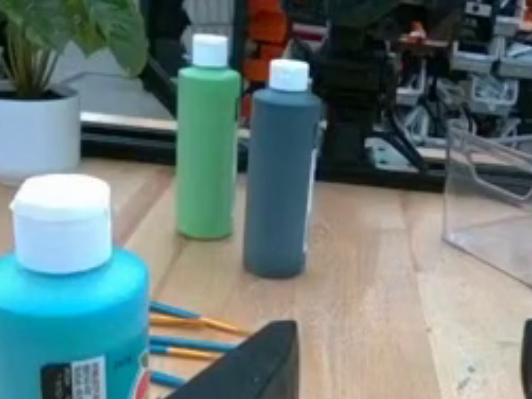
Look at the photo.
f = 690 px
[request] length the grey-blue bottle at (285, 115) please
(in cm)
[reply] 16.2 cm
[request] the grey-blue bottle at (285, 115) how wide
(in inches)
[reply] 1.9 in
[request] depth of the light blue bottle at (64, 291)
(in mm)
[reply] 196 mm
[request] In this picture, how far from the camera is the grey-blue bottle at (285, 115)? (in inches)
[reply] 18.7 in
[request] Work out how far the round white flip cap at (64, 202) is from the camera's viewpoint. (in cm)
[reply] 19.6 cm
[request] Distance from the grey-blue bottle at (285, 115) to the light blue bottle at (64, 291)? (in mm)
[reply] 299 mm
